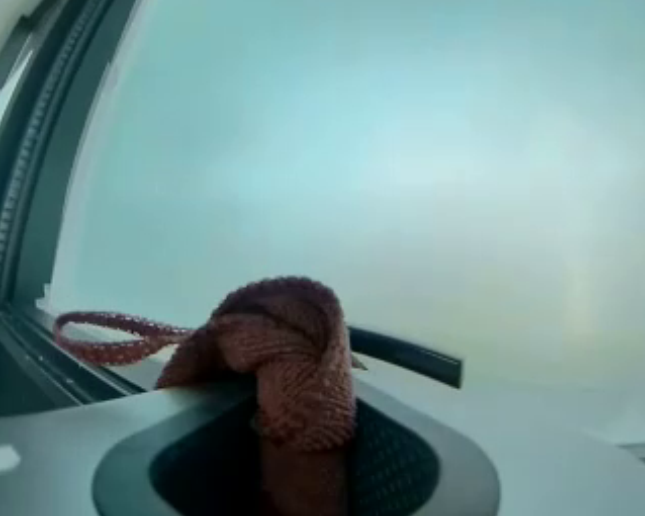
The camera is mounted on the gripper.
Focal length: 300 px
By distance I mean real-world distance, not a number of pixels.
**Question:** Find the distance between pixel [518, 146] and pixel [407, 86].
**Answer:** 8.8 cm

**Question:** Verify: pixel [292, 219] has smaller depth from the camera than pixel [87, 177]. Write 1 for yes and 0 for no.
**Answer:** 1

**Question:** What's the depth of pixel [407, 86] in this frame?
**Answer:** 19.6 cm

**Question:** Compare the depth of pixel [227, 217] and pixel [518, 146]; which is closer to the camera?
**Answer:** pixel [518, 146]

